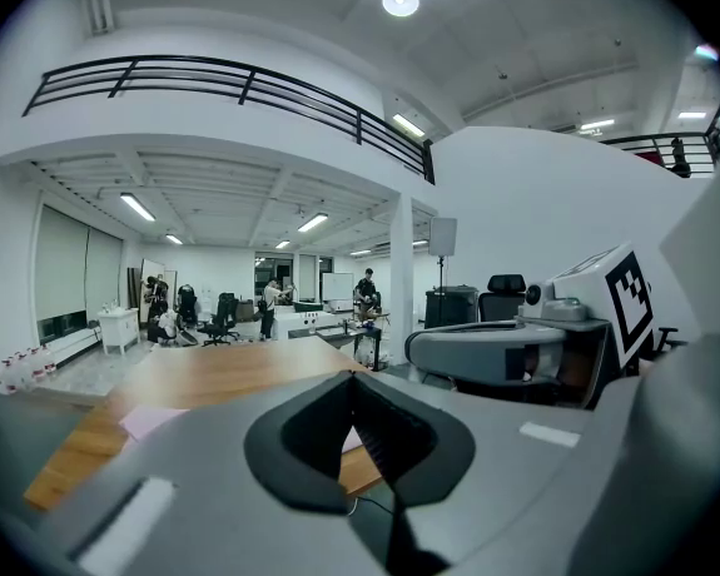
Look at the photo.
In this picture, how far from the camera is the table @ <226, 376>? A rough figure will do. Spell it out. sixty-one centimetres
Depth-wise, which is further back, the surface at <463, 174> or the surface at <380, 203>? the surface at <380, 203>
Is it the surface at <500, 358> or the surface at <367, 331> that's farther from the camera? the surface at <367, 331>
